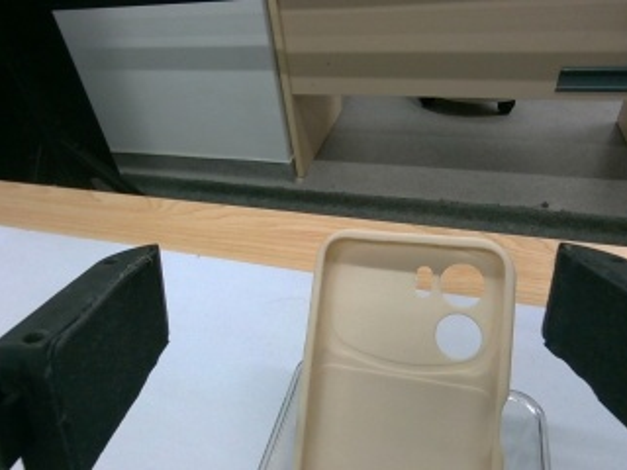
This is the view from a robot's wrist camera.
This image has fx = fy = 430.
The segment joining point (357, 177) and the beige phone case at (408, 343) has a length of 140 cm.
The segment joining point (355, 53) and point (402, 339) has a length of 121 cm.
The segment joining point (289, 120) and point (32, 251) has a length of 113 cm.
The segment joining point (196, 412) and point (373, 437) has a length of 13 cm.
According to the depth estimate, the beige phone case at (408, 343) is 18 cm from the camera.
